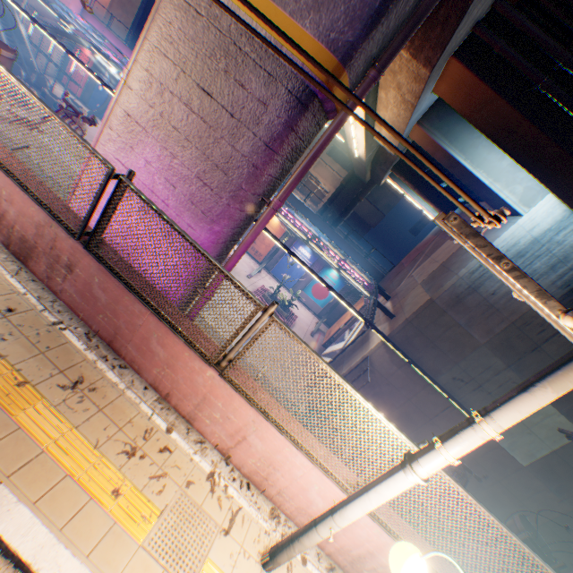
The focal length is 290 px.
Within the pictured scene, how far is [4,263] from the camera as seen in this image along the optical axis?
4184 millimetres

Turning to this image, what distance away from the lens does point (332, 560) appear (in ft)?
13.3

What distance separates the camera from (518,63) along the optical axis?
6.46 m

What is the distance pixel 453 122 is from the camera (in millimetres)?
11750

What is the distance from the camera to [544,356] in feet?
42.0

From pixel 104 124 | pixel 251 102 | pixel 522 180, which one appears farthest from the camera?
pixel 522 180

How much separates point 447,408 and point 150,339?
50.7 ft

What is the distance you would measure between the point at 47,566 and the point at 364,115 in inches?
507

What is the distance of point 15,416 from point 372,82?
21.8 feet

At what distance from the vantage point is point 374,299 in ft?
50.0

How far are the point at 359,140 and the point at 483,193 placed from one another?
6.41 m

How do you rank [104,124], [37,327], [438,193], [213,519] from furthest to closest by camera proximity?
[438,193]
[104,124]
[37,327]
[213,519]

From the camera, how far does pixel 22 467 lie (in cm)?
277

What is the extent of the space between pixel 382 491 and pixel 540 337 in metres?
14.2

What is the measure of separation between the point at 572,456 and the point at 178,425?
18.6m

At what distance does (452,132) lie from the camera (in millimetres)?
11844

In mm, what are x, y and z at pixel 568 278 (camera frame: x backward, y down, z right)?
(-11914, -316, 11709)

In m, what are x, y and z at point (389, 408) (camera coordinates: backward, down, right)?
(-15.27, 6.51, 5.51)

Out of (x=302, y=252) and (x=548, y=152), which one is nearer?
(x=548, y=152)

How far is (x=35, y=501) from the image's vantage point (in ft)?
8.72

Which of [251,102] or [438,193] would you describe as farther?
[438,193]

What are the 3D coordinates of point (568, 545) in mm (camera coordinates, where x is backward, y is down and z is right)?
(-14445, 13068, 14197)
